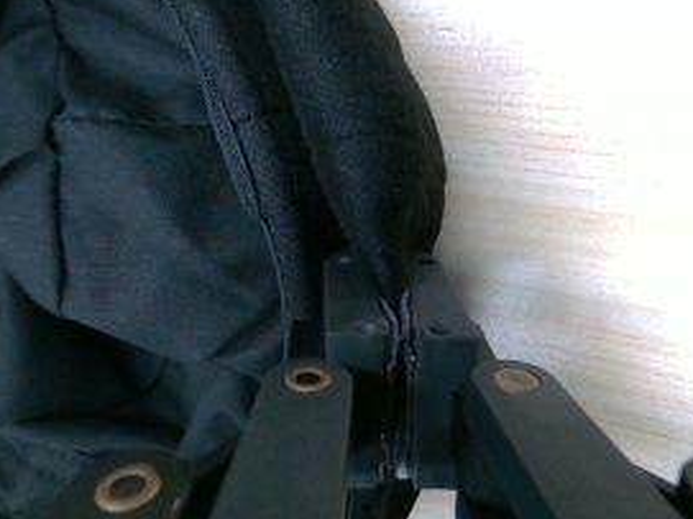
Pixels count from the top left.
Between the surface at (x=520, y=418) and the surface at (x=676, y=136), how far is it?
87 mm
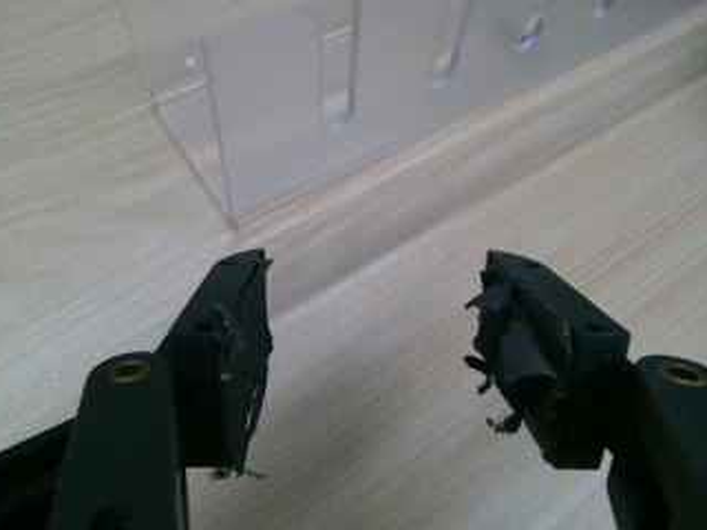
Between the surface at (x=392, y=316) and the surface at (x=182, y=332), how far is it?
83 mm
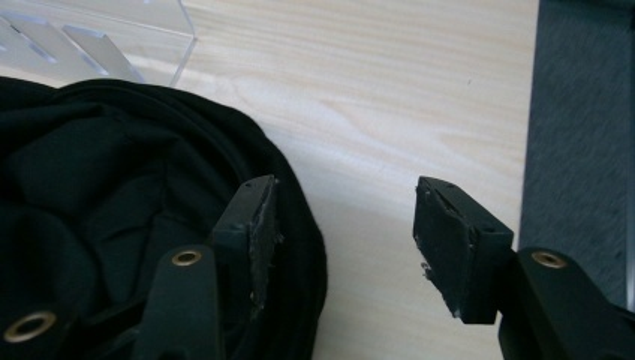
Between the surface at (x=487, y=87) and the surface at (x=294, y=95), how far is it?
141 mm
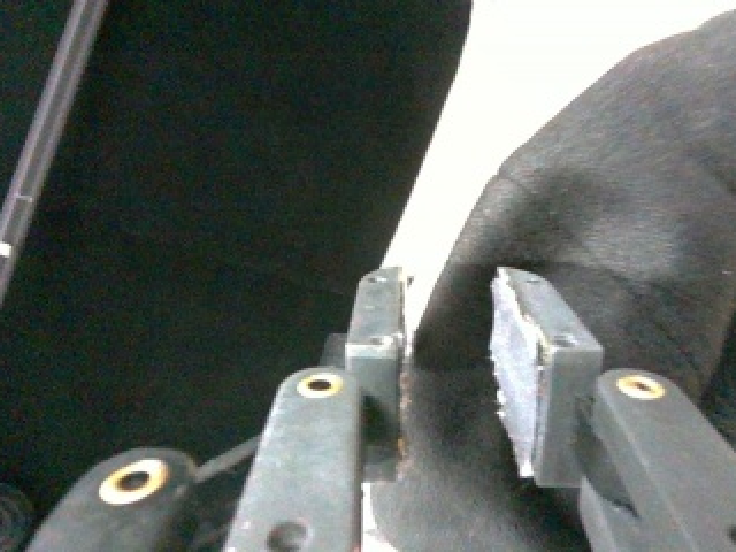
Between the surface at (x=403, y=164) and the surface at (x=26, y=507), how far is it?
1145 mm
